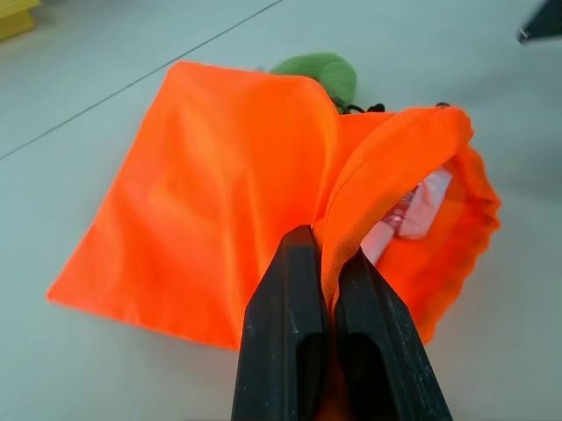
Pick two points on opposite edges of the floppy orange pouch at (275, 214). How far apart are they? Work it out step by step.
Real span ≈ 16.8 cm
Edges: (113, 182), (478, 254)
Apparent span = √((478 − 113)² + (254 − 182)²) = 372 px
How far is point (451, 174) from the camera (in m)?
0.15
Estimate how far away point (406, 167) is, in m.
0.07
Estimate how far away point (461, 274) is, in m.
0.15
